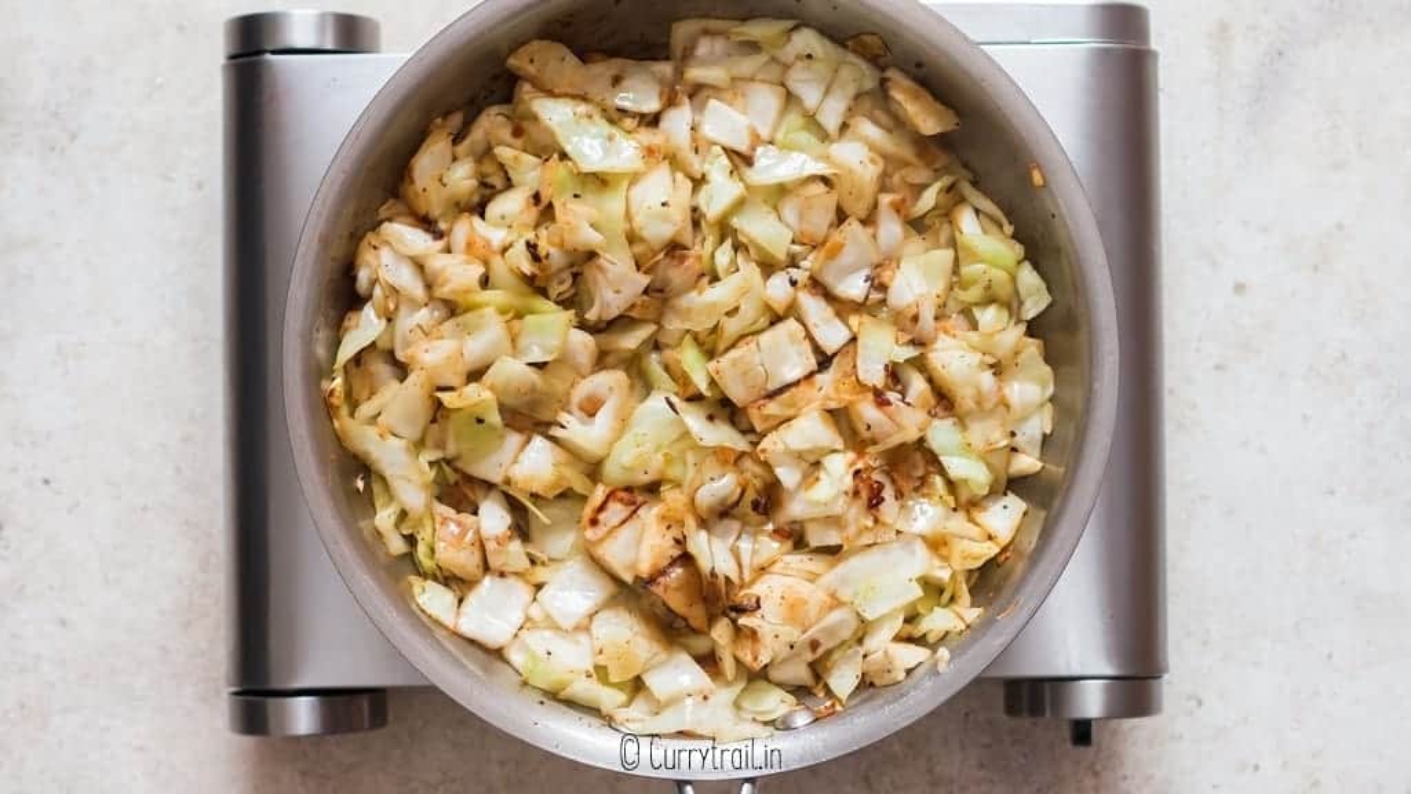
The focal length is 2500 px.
the shredded cabbage at column 696, row 375 measured width = 23.3 centimeters
camera-to-shredded cabbage at column 696, row 375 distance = 79.9 centimeters
